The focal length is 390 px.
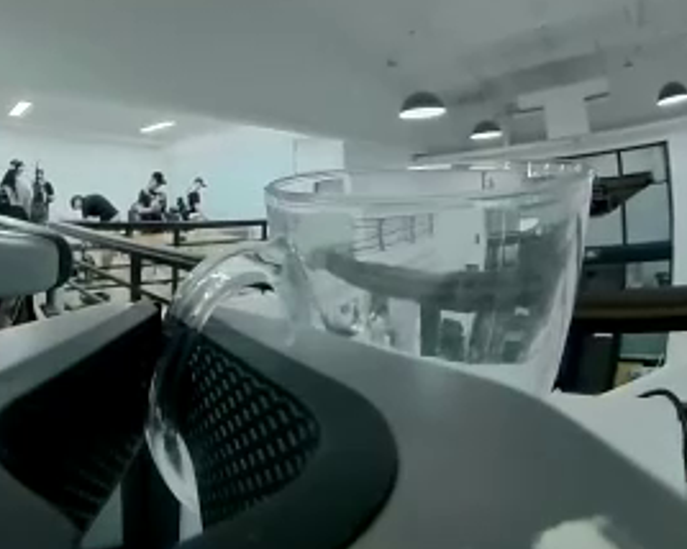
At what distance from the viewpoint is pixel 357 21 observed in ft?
13.562

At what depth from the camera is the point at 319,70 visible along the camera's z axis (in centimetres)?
452.1

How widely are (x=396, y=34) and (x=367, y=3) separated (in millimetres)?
878

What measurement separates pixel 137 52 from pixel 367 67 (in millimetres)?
3467

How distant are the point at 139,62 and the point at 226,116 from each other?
1162 millimetres

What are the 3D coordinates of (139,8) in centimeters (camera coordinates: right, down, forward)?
(-169.8, -231.3, 254.4)

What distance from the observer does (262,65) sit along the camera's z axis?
388.4cm

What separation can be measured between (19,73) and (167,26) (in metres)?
1.521

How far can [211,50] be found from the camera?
3.311 m

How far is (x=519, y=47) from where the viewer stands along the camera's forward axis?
540.5 centimetres

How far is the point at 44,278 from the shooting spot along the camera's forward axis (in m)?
0.139

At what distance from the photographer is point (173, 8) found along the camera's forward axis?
109.75 inches

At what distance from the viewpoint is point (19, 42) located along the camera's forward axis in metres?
1.900

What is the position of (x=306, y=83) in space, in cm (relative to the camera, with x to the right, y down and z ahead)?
(-33.8, -229.4, 446.7)

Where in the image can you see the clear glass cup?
(426,273)
